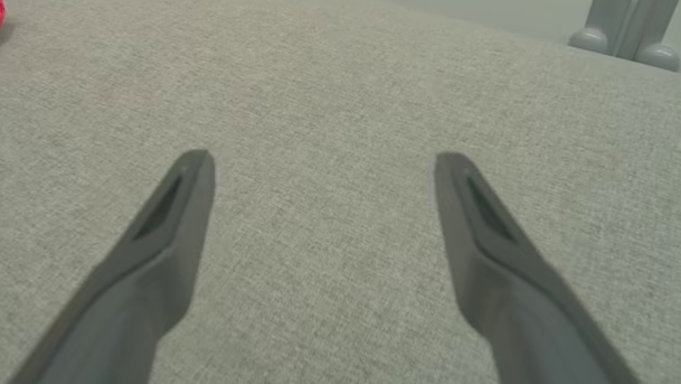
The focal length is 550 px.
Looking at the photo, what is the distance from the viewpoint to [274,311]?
19.0 centimetres

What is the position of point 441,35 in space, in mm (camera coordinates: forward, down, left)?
(341, -98, -63)

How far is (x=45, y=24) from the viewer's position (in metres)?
0.335

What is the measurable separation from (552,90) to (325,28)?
0.448 ft

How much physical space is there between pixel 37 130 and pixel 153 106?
0.056 meters

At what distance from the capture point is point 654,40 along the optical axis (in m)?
0.569

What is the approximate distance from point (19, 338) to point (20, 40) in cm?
21.6

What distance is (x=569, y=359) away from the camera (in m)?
0.073

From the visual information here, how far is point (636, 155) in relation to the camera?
250 millimetres

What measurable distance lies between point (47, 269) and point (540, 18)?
57.1 cm

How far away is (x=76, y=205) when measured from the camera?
22.3cm

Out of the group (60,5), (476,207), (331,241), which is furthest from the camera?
(60,5)

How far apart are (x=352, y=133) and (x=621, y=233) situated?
114 mm

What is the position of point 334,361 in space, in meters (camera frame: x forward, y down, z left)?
(0.179, 0.052, 0.002)

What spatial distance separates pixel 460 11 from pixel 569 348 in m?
0.632

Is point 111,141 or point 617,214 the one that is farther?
point 111,141

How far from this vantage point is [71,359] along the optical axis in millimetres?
67

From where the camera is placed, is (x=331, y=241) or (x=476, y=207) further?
(x=331, y=241)

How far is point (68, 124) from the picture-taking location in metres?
0.260

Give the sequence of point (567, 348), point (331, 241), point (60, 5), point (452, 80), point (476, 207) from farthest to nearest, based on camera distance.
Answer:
point (60, 5) → point (452, 80) → point (331, 241) → point (476, 207) → point (567, 348)

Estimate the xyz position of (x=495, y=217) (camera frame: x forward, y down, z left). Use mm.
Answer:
(94, 4, -25)

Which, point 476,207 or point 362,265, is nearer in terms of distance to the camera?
point 476,207

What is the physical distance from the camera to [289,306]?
192mm
